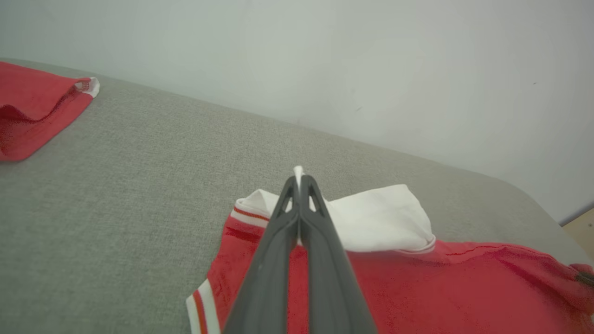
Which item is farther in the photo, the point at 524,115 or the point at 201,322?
the point at 524,115

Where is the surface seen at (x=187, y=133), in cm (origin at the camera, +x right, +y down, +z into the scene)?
(-11.9, -4.6, 23.7)

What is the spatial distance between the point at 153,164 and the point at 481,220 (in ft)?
1.35

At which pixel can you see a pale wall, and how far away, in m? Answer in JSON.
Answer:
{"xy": [325, 56], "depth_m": 0.423}

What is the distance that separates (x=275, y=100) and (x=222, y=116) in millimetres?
201

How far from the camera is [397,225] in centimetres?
16.2

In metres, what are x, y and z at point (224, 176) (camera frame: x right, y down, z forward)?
(-0.070, 0.000, 0.208)

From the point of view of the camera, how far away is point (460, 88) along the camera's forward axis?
1.624ft

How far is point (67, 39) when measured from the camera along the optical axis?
1.159 feet

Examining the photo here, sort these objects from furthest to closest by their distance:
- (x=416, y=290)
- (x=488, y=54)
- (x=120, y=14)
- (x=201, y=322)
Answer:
1. (x=488, y=54)
2. (x=120, y=14)
3. (x=416, y=290)
4. (x=201, y=322)

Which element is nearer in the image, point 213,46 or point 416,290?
point 416,290

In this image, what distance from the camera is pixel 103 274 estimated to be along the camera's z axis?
124 mm

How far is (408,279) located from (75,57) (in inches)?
23.98

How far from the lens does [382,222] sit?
158mm

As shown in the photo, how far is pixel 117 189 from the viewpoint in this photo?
0.16 metres

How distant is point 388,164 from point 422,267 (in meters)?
0.17

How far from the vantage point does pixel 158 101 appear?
0.27 meters

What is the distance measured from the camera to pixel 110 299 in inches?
4.63
